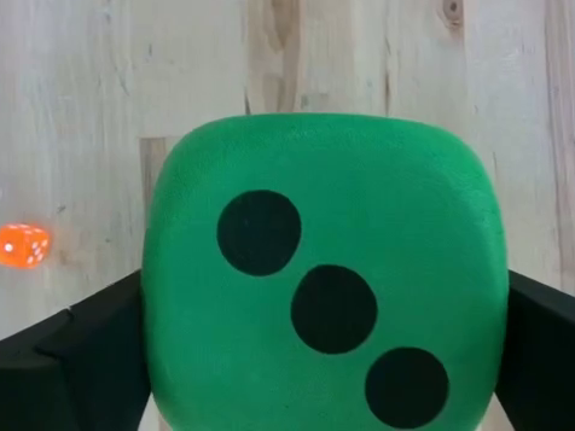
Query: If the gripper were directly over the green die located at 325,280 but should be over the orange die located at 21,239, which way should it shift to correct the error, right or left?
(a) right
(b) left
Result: b
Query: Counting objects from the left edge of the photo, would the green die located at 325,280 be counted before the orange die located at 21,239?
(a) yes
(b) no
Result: b
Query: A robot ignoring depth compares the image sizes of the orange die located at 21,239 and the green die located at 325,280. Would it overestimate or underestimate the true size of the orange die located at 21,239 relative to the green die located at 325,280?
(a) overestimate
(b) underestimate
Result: b
